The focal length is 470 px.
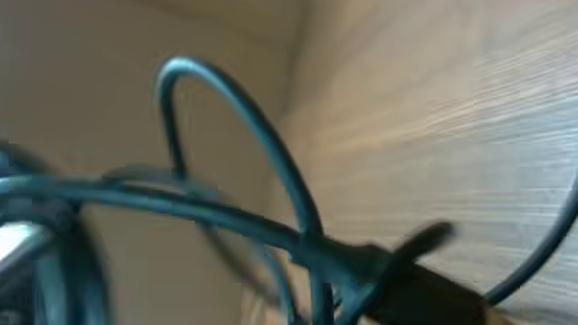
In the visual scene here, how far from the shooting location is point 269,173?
3.015 feet

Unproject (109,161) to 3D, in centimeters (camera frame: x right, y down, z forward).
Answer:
(-32.1, -0.1, 88.0)

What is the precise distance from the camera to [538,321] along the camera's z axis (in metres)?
0.222

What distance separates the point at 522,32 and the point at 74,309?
0.926 feet

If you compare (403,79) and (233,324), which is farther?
(233,324)

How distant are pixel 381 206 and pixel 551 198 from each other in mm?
196

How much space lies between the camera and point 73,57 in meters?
0.883

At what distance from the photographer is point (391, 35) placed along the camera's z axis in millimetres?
488

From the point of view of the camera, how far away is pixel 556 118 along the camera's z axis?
0.241 meters

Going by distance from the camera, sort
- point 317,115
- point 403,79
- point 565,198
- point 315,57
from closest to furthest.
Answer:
point 565,198 → point 403,79 → point 317,115 → point 315,57

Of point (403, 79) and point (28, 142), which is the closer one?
point (403, 79)

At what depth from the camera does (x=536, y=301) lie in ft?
0.741

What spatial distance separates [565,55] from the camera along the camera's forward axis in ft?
0.803

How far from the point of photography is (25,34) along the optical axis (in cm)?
86.8

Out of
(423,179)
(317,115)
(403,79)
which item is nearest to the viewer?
(423,179)

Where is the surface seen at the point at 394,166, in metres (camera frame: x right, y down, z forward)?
(0.094, 0.003, 0.413)

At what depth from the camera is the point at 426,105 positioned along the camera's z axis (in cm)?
38.2

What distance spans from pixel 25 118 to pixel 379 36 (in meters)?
0.655

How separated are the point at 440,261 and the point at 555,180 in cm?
10.6

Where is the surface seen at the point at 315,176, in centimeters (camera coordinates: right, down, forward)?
(3.7, 1.9, 63.2)

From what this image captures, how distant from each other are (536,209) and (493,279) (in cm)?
4.9

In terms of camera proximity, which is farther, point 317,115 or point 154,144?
point 154,144

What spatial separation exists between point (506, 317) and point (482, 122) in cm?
12.6
